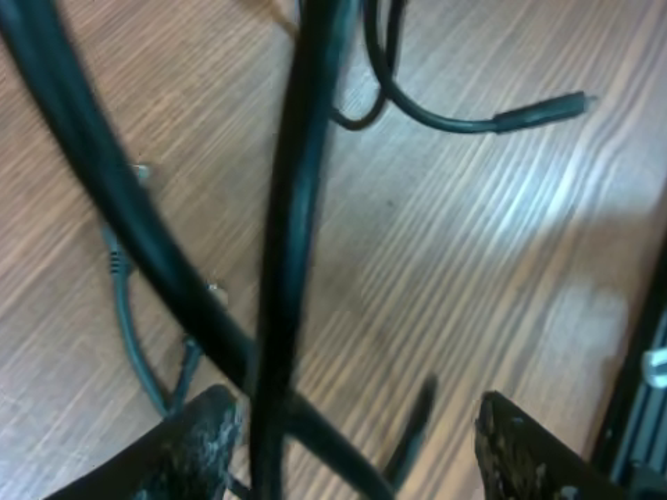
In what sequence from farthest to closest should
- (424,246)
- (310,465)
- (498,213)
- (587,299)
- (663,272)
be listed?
(663,272) → (587,299) → (498,213) → (424,246) → (310,465)

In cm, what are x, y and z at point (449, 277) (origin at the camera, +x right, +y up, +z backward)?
(7.5, -1.8, -28.6)

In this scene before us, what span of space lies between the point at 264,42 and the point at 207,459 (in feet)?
0.786

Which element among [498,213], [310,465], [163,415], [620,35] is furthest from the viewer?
[620,35]

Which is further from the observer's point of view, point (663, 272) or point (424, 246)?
point (663, 272)

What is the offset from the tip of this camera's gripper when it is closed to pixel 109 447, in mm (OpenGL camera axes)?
(-105, -55, -112)

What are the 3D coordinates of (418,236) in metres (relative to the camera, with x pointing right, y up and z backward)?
(0.054, 0.008, -0.282)

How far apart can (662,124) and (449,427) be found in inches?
13.74

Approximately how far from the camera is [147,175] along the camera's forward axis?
22.8cm

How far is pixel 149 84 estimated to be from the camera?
235mm

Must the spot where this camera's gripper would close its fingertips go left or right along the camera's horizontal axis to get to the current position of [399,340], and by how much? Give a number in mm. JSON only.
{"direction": "right", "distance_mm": 34}

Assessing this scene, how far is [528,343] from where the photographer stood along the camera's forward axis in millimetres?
304

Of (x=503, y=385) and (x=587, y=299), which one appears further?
(x=587, y=299)

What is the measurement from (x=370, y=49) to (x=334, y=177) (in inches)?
3.60

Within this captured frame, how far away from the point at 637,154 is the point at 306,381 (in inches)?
13.68

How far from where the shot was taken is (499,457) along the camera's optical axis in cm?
8.0

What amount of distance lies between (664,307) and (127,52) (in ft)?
1.347

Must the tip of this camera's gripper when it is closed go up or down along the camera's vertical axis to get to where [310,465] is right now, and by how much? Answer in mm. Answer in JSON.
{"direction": "down", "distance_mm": 80}

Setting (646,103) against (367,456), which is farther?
(646,103)

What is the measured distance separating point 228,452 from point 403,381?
0.614 ft

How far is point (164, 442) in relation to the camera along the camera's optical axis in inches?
2.69

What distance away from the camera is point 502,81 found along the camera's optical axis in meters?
0.327

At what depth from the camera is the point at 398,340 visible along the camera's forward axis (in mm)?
267

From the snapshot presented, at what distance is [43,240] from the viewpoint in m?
0.209

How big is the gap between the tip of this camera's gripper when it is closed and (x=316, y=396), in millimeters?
157

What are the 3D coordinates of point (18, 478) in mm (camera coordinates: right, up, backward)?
(-130, -95, -194)

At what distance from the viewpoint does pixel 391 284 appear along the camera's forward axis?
0.270 m
